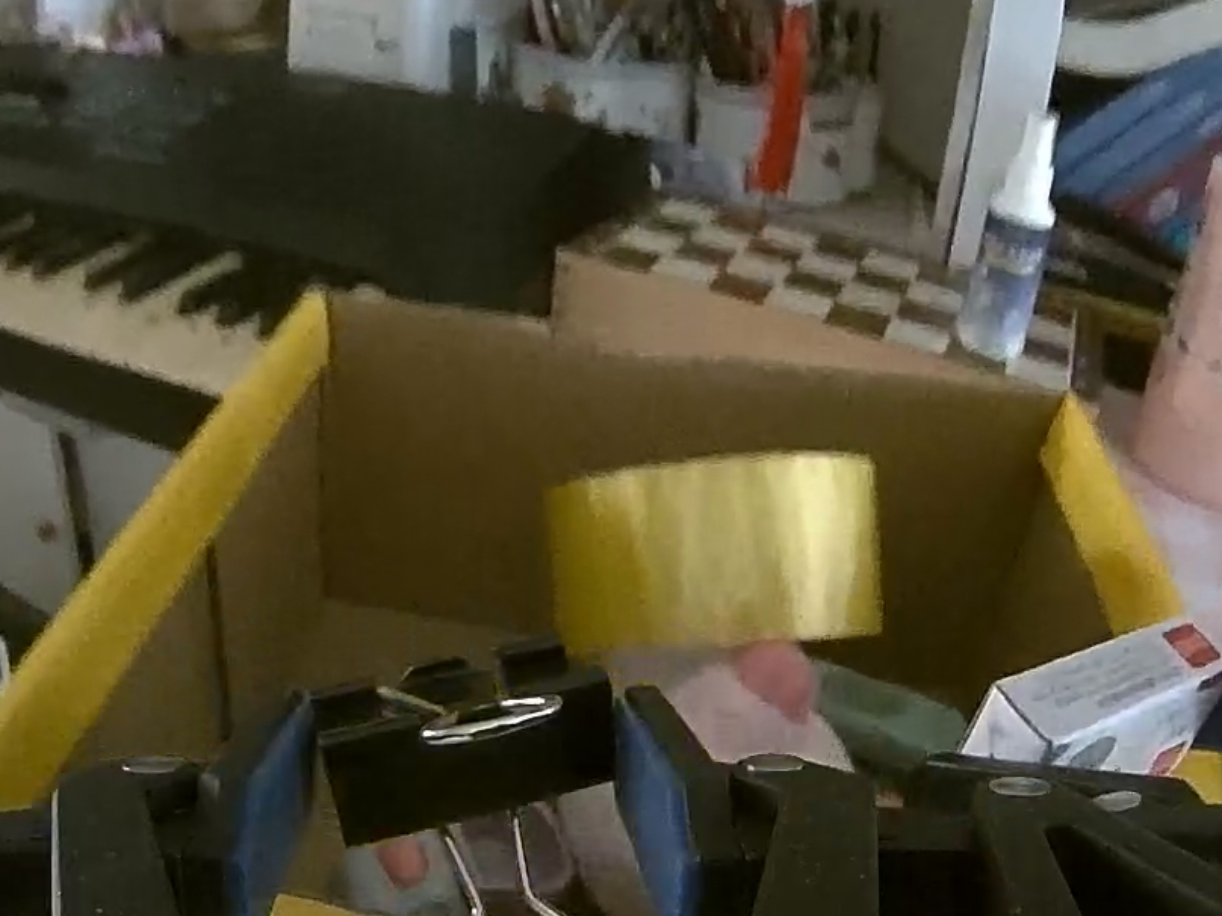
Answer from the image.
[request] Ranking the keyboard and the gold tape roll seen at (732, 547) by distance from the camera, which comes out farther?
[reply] When the keyboard and the gold tape roll seen at (732, 547) are compared by camera distance, the farther is the keyboard.
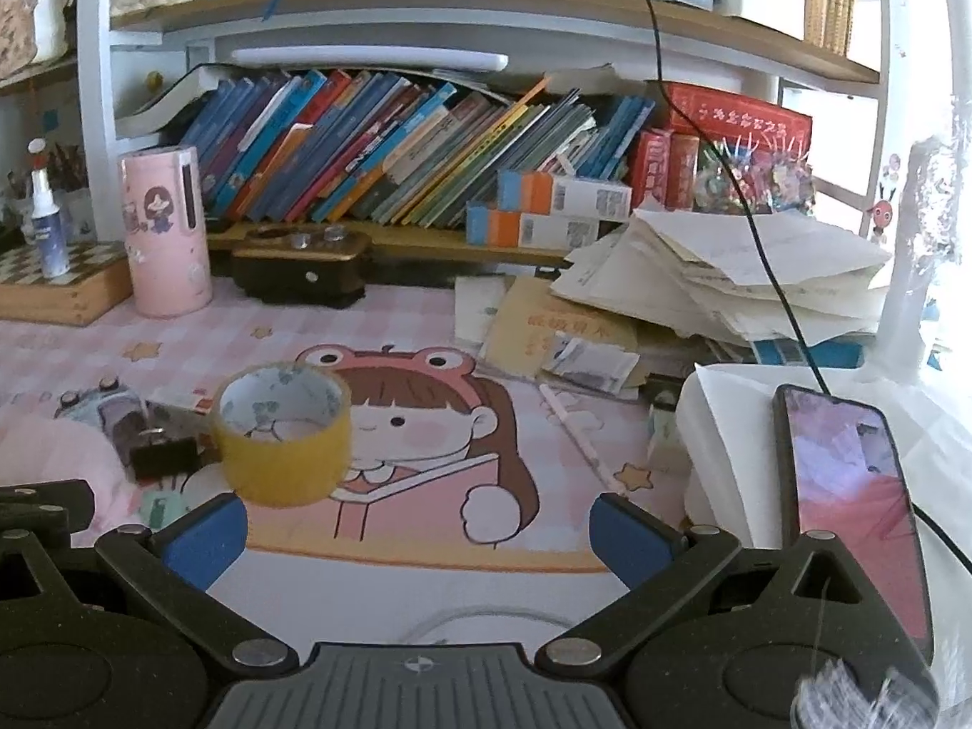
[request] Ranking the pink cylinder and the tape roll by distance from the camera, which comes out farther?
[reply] When the pink cylinder and the tape roll are compared by camera distance, the farther is the pink cylinder.
